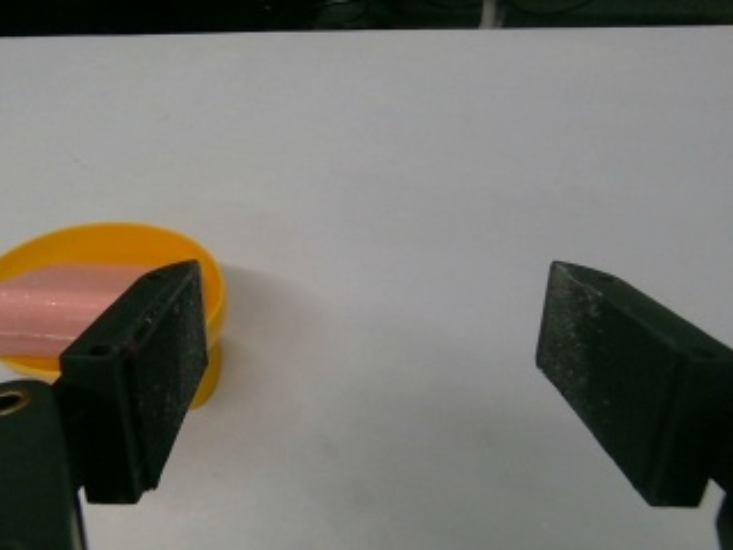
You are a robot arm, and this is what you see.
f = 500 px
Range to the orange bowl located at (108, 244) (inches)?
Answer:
Approximately 9.0 inches.
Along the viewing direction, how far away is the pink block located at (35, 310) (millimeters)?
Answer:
Maybe 176 millimeters.
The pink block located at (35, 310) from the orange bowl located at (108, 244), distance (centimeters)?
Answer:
Looks like 5.9 centimeters.
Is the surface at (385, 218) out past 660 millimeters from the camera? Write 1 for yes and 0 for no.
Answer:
0
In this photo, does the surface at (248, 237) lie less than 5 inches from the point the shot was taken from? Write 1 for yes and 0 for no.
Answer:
0
